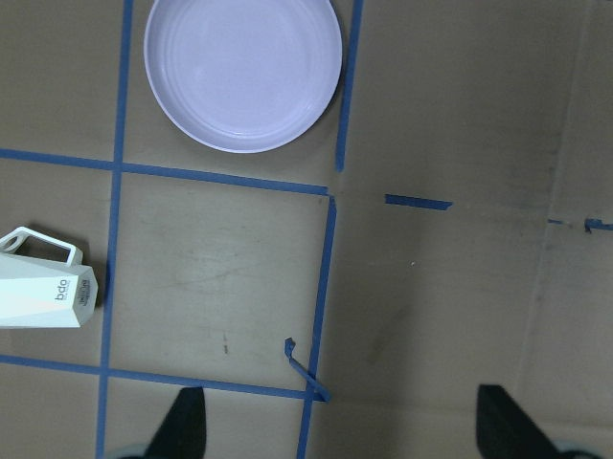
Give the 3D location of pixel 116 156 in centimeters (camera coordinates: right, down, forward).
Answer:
(-21.2, -7.9, 48.3)

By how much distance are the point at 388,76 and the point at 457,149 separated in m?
0.11

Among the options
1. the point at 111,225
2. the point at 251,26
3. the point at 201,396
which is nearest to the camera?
the point at 201,396

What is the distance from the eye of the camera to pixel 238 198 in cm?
48.9

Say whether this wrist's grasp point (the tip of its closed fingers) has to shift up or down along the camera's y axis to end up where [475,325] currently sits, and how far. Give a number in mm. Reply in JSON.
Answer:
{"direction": "down", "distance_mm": 52}

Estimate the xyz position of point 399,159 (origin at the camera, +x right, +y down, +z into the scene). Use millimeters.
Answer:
(97, -76, 482)

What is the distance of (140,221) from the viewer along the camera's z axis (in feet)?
1.62

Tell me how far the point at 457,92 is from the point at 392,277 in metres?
0.21

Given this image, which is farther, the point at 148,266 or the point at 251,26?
the point at 148,266

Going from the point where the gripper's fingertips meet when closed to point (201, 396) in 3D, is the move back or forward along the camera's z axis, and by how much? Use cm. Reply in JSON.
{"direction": "back", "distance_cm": 2.0}

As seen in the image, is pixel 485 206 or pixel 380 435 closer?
pixel 485 206

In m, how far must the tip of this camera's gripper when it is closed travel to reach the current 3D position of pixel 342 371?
0.37

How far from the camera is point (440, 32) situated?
0.47m

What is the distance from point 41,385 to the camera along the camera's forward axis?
0.52 metres

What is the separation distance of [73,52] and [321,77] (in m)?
0.27

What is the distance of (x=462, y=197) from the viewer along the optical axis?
0.49 meters

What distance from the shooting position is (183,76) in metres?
0.47

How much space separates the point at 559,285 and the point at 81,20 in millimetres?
596

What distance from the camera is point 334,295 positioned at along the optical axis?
502 mm

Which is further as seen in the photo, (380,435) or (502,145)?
(380,435)

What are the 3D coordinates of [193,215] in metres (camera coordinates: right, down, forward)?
(-0.129, -0.015, 0.491)

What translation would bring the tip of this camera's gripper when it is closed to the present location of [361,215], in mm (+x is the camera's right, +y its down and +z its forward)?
(44, -73, 330)

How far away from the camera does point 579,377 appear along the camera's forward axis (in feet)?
1.69

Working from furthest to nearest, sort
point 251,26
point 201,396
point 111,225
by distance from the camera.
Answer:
point 111,225 → point 251,26 → point 201,396

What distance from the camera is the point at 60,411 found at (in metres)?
0.52

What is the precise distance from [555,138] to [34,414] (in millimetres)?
674

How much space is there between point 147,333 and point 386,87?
15.08 inches
